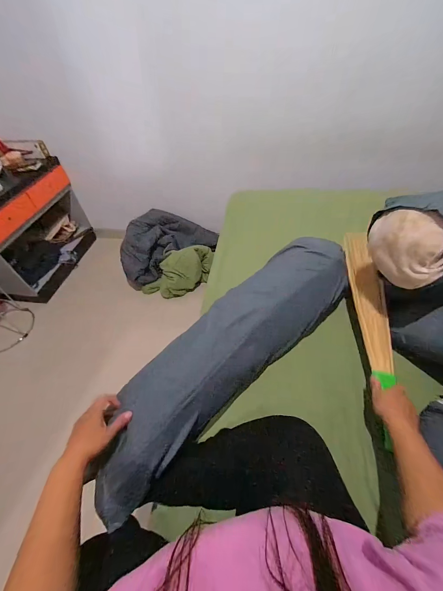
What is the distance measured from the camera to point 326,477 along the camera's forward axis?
448 mm

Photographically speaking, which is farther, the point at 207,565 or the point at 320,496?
the point at 320,496

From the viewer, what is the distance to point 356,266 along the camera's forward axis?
0.76 meters

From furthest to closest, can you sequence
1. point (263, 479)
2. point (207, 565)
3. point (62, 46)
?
point (62, 46) > point (263, 479) > point (207, 565)

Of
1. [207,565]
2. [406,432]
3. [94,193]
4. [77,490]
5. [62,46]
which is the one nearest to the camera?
[207,565]

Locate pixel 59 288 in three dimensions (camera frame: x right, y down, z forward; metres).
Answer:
(-1.205, -0.054, 1.848)

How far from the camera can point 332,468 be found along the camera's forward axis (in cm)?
45.7

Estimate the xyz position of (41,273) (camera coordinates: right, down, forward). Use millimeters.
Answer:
(-1272, -157, 1758)

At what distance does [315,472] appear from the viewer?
1.492 feet

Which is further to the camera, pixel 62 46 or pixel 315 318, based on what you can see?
pixel 62 46

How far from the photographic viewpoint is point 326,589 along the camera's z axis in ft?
0.64

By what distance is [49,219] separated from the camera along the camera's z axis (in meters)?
1.81

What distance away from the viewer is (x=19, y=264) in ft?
5.34

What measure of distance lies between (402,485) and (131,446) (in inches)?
18.37

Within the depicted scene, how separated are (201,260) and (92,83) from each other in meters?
1.35

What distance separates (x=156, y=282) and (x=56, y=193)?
944mm

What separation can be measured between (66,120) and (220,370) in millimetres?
2113

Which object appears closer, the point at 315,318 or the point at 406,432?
the point at 406,432

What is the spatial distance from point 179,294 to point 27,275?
1.01 metres

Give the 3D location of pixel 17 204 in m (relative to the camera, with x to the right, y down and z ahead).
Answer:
(-1.200, -0.537, 1.464)

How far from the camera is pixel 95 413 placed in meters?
0.46

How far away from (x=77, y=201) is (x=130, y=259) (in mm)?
741

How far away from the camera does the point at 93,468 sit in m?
0.46
